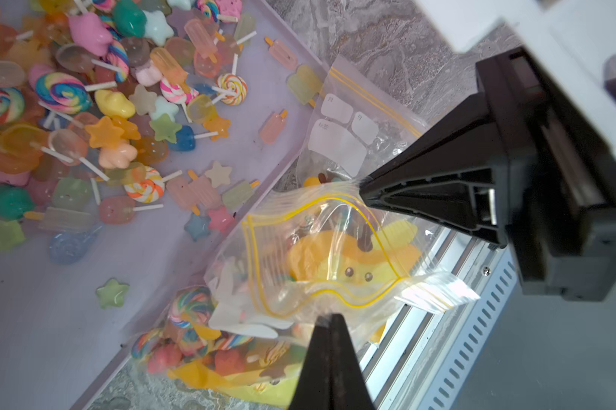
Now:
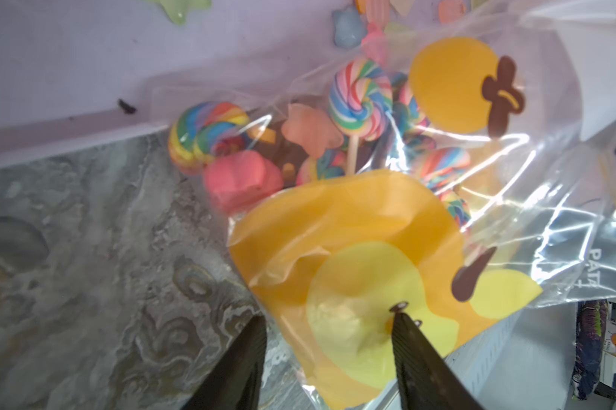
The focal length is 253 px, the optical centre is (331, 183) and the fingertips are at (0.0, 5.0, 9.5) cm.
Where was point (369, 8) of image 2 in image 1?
[204, 203]
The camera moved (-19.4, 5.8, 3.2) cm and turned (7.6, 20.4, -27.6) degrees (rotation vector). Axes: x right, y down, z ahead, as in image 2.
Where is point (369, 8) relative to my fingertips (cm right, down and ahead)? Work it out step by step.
Match in image 1: (204, 203)
Lens distortion: small
Corrected for the turn = (204, 203) rotated by (-7.6, -20.4, 27.6) degrees = (61, 141)
Parallax in x = 61 - 369 = -308 px
Pixels from centre = 61 - 331 = -270 px
Depth = (focal length × move right - pixels from centre × move ahead) / parallax = (253 × (-19.4) - (-270) × 3.2) / (-308) = (-4908.2 - (-864)) / (-308) = -4044.2 / (-308) = 13.1 cm
Right of the camera ≈ 2.0 cm
Down from the camera ≈ -8.5 cm
Offset = (right, down, depth) - fingertips = (2.0, -8.5, 13.1) - (0.0, 5.0, 9.5) = (2.0, -13.5, 3.6) cm
Would closing now pinch that exact spot? no
